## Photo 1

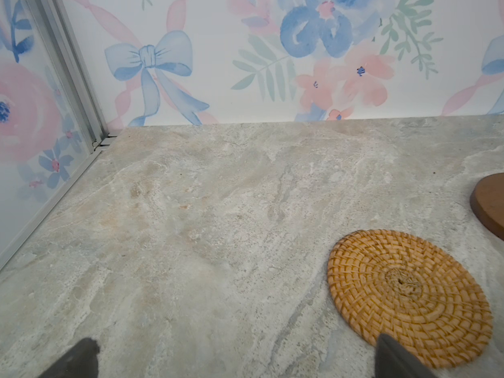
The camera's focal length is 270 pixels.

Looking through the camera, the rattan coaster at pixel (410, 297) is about 195 millimetres away.
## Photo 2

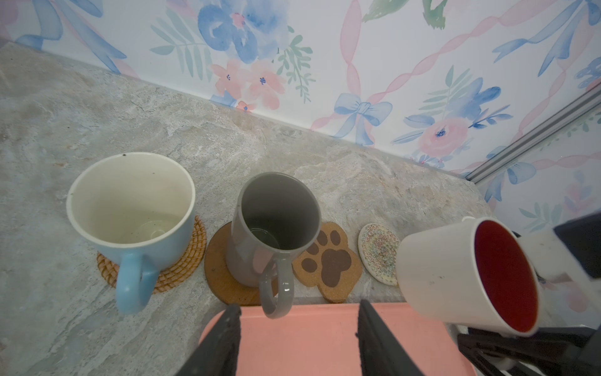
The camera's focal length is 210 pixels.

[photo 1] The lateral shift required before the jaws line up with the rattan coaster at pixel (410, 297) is 130 millimetres to the right.
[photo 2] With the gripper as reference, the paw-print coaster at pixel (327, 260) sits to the right.
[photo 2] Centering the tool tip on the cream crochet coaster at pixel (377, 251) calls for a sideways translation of 147 millimetres to the right.
